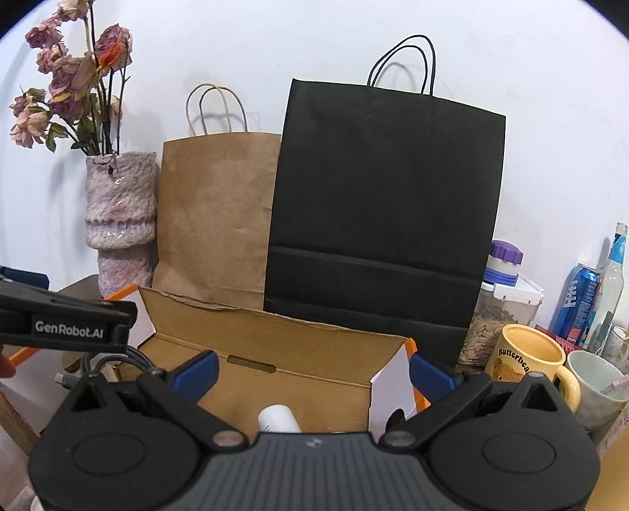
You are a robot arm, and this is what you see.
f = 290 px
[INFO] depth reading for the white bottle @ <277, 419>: 8 in
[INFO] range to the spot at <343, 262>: 13 in
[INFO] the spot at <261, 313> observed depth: 12 in
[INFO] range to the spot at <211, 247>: 15 in
